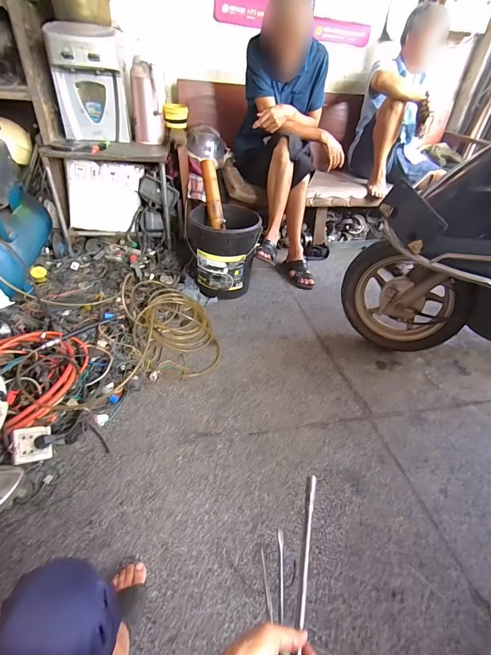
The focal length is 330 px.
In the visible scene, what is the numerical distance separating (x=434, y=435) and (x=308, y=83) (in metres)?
1.672

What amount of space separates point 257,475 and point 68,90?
5.851ft

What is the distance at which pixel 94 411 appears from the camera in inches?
38.84

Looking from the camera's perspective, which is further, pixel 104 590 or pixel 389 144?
pixel 389 144

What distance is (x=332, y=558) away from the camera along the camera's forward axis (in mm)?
751

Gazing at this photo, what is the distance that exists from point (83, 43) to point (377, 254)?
149.1 cm

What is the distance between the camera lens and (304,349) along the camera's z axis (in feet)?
4.279

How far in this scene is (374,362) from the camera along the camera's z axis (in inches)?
50.51

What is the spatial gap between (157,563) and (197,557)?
3.46 inches

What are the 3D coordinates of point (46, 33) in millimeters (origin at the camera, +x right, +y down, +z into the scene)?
(-804, -1186, 1338)

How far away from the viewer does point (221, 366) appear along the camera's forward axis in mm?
1201

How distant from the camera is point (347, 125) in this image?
2270 millimetres

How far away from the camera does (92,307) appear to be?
133.3 cm

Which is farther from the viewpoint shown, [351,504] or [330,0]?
[330,0]

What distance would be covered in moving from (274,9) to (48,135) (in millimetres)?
1097

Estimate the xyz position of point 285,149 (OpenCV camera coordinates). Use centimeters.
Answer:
(18.3, -80.6, 149.7)

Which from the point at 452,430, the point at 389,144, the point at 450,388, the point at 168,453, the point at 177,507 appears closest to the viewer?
the point at 177,507

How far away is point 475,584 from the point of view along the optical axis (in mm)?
748

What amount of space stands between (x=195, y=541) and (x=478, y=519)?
72.4 cm

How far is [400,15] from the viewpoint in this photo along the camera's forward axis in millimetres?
2050

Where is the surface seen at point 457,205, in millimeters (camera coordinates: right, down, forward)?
(649, -374, 1013)

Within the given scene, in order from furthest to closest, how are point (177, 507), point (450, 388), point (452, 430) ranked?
point (450, 388) > point (452, 430) > point (177, 507)

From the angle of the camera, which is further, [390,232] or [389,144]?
[389,144]
